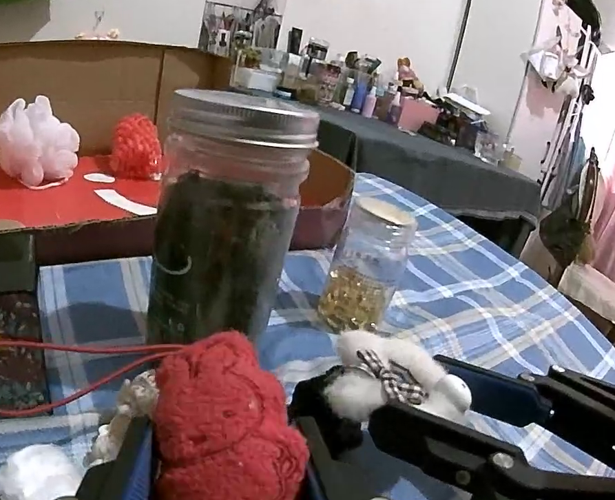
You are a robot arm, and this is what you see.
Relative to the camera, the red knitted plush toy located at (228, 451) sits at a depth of 3 in.
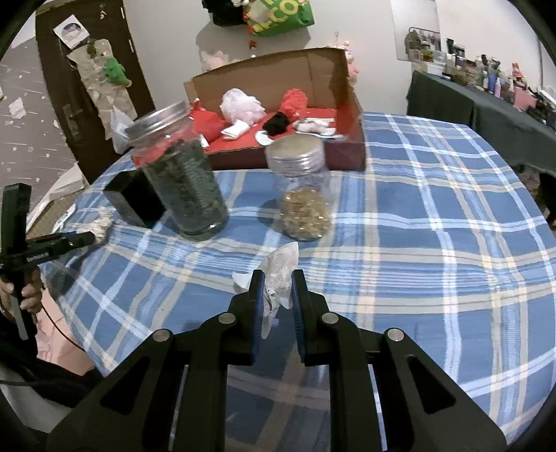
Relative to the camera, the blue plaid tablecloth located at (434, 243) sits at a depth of 5 in.
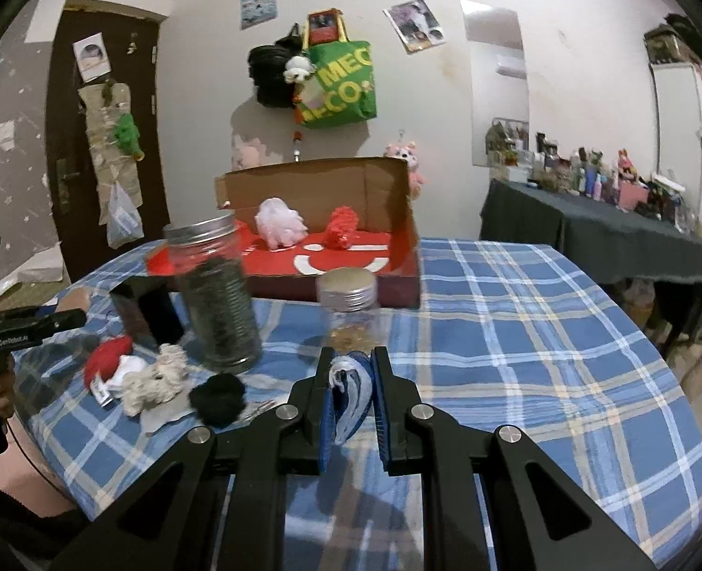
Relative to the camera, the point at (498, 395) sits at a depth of 7 in.
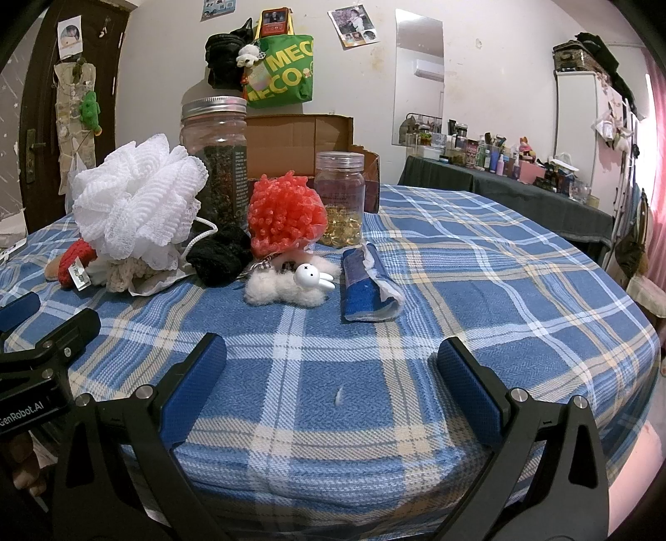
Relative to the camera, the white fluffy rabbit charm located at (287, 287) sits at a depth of 6 in.
